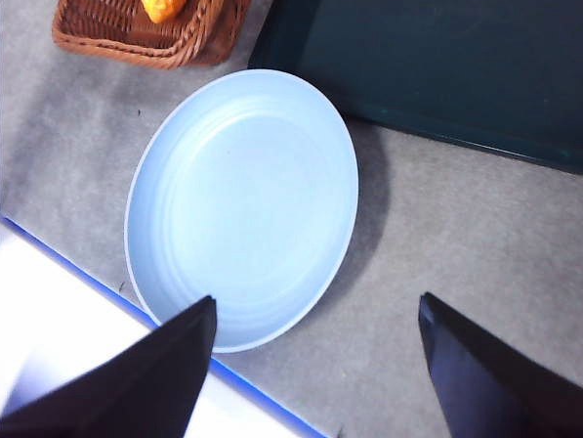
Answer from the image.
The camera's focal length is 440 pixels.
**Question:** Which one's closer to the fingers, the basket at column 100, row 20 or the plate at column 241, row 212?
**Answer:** The plate.

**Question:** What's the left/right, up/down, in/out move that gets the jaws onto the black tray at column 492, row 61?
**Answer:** Right: 10.6 centimeters / up: 5.5 centimeters / forward: 17.7 centimeters.

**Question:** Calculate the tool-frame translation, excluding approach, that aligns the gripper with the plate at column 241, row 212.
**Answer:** Left: 5.8 centimeters / down: 5.6 centimeters.

